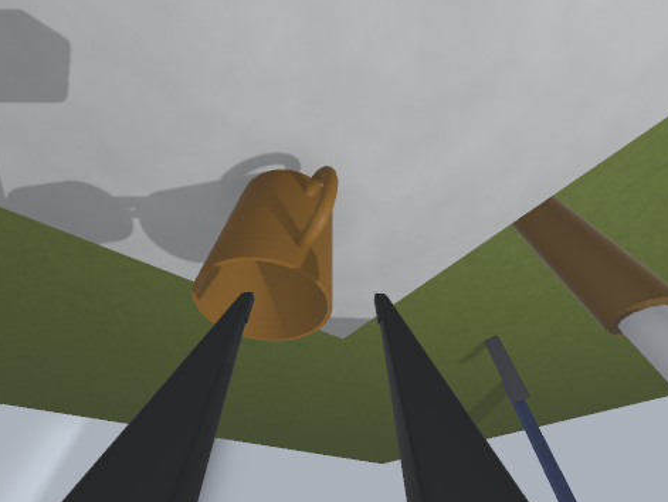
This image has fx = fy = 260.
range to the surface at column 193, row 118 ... 19.3 centimeters
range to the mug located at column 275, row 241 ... 15.0 centimeters
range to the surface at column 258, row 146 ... 20.8 centimeters
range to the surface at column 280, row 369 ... 225.9 centimeters
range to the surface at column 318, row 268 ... 15.7 centimeters
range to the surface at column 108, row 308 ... 165.9 centimeters
